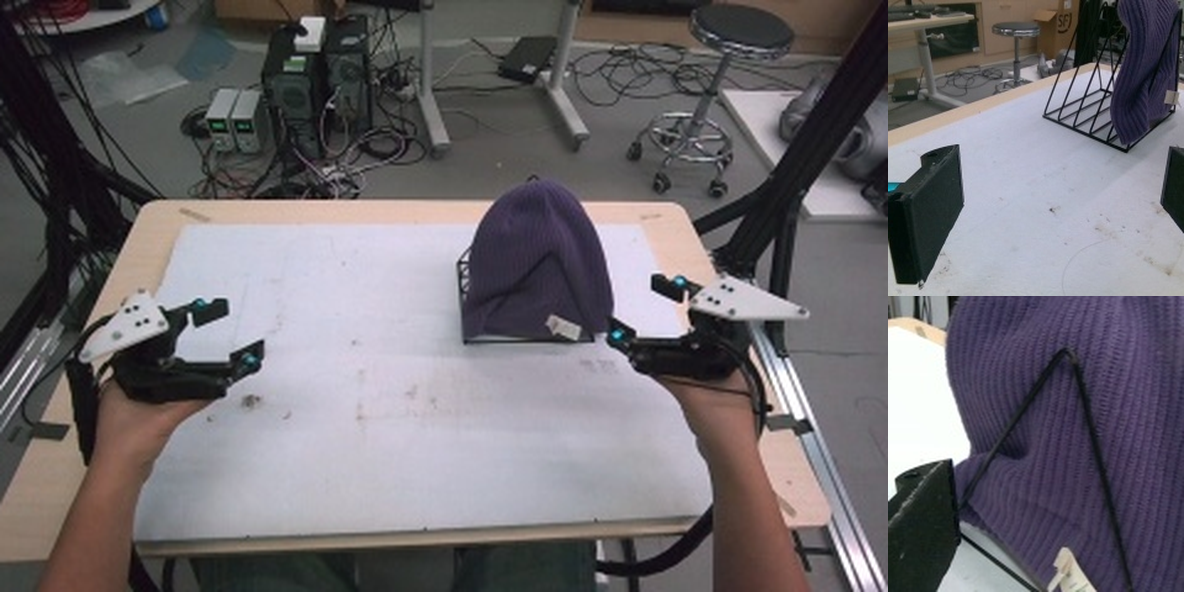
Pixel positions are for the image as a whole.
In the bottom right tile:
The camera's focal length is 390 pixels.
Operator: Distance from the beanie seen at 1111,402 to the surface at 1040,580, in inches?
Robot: In the real scene, the surface at 1040,580 and the beanie seen at 1111,402 are separated by 5.3 inches, point to point.
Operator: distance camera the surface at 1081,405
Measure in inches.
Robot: The surface at 1081,405 has a depth from the camera of 7.6 inches.
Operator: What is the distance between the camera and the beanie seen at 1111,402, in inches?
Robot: The beanie seen at 1111,402 has a depth from the camera of 7.3 inches.
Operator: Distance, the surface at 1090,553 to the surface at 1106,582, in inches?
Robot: The direct distance between the surface at 1090,553 and the surface at 1106,582 works out to 0.7 inches.
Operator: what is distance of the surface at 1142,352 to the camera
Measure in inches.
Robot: The z-distance from the camera to the surface at 1142,352 is 7.4 inches.
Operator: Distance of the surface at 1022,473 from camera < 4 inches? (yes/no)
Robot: no
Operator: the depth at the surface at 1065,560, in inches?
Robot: The surface at 1065,560 lies at roughly 9.1 inches from the camera.
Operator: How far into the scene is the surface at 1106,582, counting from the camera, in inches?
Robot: The photo places the surface at 1106,582 at a depth of 8.6 inches.
